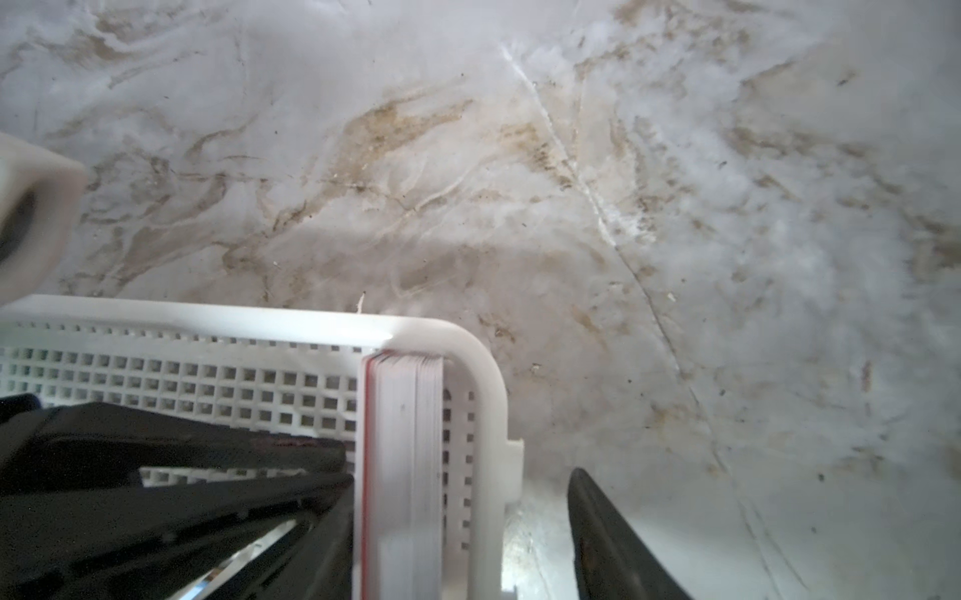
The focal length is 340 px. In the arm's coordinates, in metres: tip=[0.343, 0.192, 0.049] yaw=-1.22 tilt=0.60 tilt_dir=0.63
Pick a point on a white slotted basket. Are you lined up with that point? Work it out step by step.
White slotted basket: at (258, 369)
Spot straight below the gripper: (469, 490)
Offset right in the image ≈ -0.089 m
Offset up in the image ≈ 0.028 m
Image right, in the arm's axes = (cos(yaw), sin(yaw)) = (cos(-1.22), sin(-1.22)) = (0.344, -0.939)
Image up, in the arm's axes = (-sin(yaw), cos(yaw)) = (0.939, 0.344)
Move = offset right × image right + offset up × image up = -0.089 × (0.344, -0.939) + 0.028 × (0.939, 0.344) = (-0.004, 0.093) m
Target = tip + move = (0.343, 0.192) + (-0.004, 0.093) = (0.339, 0.285) m
Distance to move = √((-0.004)² + 0.093²) = 0.093 m
Lined up (within 0.02 m)? 0.093 ≥ 0.02, so no
